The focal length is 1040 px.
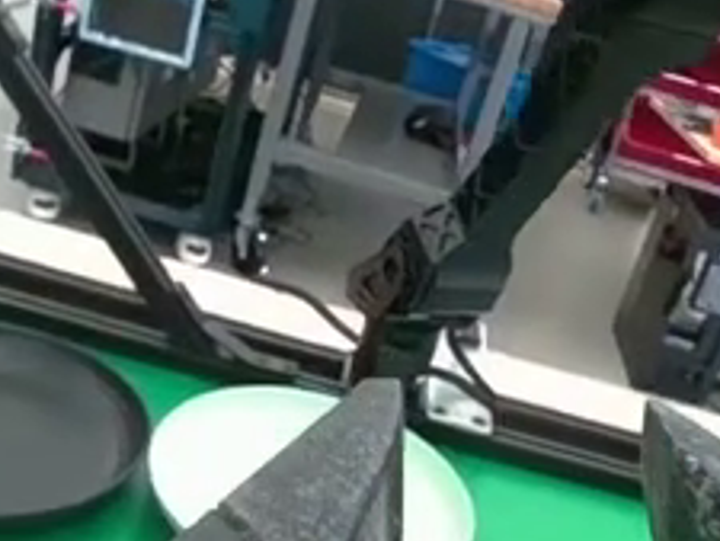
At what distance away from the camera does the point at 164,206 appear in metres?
2.771

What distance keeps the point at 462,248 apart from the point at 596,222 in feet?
11.133

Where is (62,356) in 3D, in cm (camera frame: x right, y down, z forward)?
(-18.6, 5.4, 66.0)

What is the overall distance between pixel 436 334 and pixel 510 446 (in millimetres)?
94

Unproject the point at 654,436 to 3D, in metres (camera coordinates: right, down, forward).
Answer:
(0.028, 0.016, 0.096)

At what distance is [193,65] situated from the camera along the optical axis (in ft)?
8.434

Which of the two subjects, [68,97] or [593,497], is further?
[68,97]

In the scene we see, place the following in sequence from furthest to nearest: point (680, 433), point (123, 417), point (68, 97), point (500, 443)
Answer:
point (68, 97) → point (500, 443) → point (123, 417) → point (680, 433)

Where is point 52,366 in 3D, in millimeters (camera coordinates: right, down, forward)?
(-191, 60, 657)

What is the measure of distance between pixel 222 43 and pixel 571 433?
1.989 m

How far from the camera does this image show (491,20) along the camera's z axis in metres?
2.951

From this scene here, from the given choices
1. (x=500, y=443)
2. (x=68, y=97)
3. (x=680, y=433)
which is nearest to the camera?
(x=680, y=433)

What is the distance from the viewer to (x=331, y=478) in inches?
3.21

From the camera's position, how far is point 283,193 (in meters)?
3.052

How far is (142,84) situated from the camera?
2655 mm

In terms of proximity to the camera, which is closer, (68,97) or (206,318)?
(206,318)

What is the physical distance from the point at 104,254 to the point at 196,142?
2.138m

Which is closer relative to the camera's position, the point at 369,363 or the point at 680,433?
the point at 680,433

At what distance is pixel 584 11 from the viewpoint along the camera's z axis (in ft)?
1.849

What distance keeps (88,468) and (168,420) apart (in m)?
0.052

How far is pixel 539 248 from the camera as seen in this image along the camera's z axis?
3.519 m

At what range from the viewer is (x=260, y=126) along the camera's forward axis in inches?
112.45

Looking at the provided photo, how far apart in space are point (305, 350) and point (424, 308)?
0.108 meters
